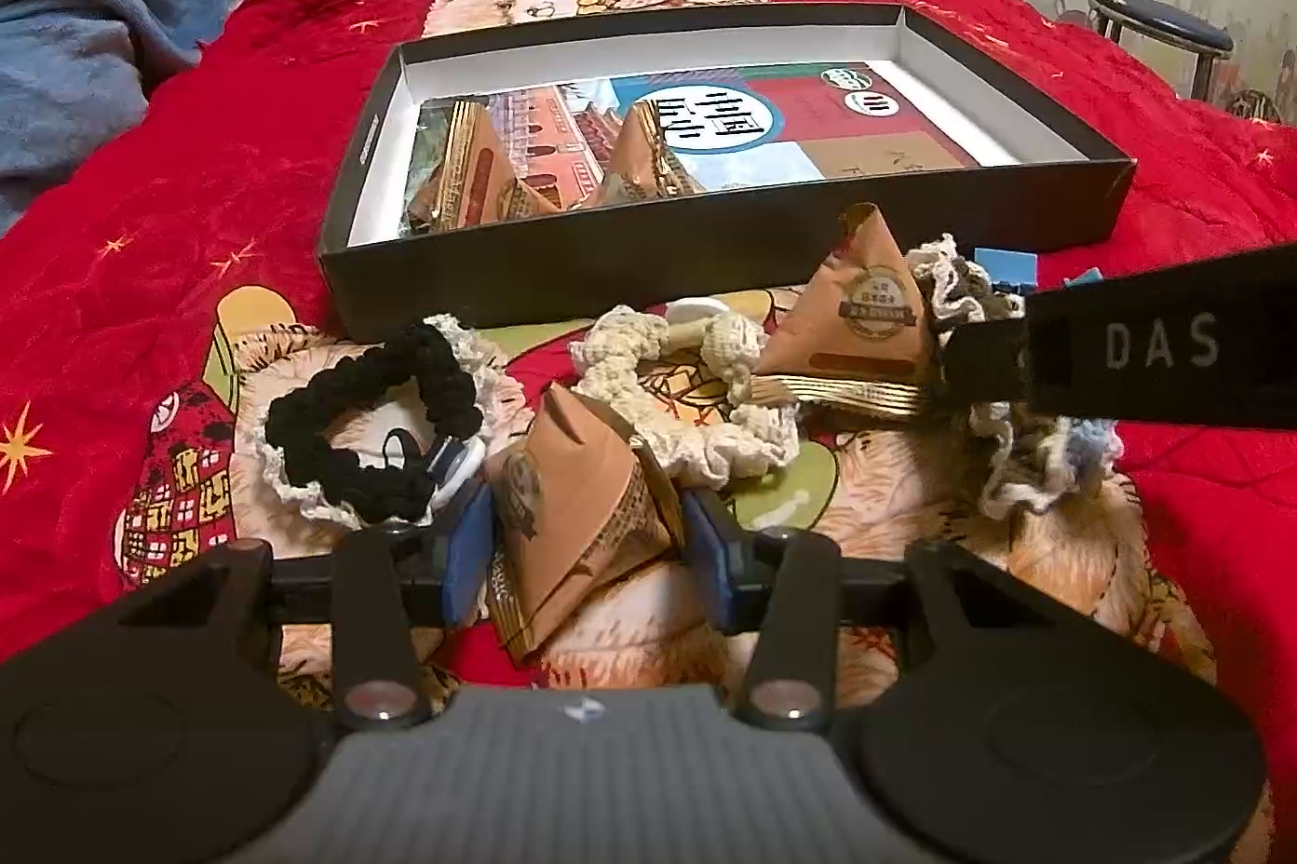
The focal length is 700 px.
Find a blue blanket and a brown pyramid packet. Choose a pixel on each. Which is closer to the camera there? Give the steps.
Blue blanket: pixel (33, 53), depth ≈ 32.9 cm
Brown pyramid packet: pixel (587, 511), depth ≈ 13.1 cm
Comparison: 13.1 < 32.9
Answer: brown pyramid packet
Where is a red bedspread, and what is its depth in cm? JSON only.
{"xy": [54, 351], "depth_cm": 23.0}
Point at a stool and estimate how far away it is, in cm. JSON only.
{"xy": [1114, 11], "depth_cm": 83.6}
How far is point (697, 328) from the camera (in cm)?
20.2
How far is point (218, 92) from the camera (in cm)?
44.7
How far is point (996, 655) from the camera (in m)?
0.06
